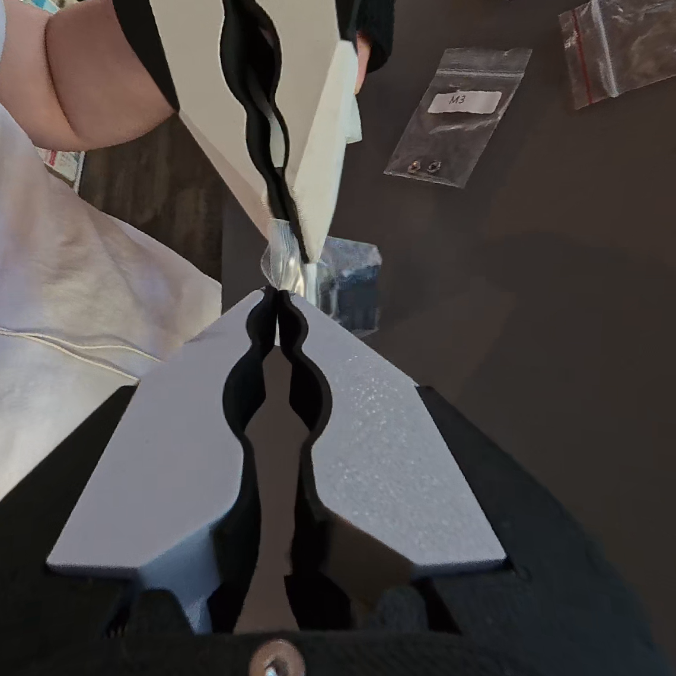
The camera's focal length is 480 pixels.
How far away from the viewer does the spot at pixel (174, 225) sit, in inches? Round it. roughly 82 inches
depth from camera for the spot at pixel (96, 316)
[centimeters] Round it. roughly 26 centimeters
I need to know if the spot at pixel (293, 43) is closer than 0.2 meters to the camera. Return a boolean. true
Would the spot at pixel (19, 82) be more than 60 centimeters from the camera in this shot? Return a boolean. false
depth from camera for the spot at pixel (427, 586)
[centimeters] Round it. roughly 6 centimeters
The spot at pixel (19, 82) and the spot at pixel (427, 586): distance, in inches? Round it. roughly 17 inches
